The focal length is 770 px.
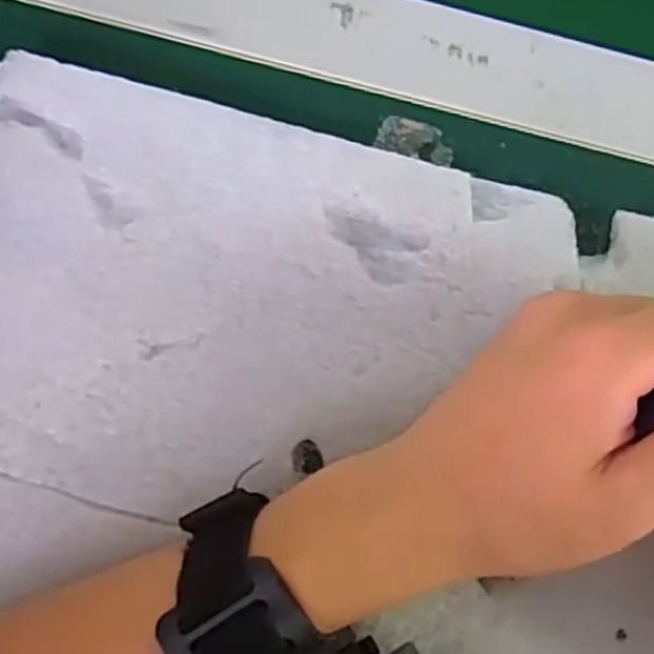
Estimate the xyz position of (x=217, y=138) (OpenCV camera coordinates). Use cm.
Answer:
(-3.6, -6.7, 28.8)

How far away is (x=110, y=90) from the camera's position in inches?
11.48

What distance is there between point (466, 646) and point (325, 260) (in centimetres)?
14.5

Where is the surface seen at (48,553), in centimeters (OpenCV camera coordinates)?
(-8.9, 7.6, 28.1)

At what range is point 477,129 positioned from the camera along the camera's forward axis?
0.29 m

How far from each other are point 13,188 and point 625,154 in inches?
8.80

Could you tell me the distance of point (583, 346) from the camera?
19.4 cm

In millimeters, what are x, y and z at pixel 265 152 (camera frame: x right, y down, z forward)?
(-19, -62, 287)

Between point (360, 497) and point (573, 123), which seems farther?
point (573, 123)

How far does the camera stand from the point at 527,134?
0.29 metres

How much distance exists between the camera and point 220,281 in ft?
0.94

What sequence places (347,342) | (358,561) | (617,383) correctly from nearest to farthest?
1. (617,383)
2. (358,561)
3. (347,342)

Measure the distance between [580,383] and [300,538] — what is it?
0.302ft

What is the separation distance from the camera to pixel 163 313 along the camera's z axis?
0.29m

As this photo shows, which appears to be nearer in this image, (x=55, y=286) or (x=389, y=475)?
(x=389, y=475)

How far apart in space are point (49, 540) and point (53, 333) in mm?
70

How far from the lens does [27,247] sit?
0.29 m

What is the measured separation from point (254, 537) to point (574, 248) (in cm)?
14.8

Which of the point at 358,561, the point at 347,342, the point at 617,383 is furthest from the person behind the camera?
the point at 347,342

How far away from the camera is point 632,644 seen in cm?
25.6

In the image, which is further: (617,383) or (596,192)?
(596,192)

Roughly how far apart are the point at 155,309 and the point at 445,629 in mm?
152

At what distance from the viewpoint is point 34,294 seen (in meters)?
0.29
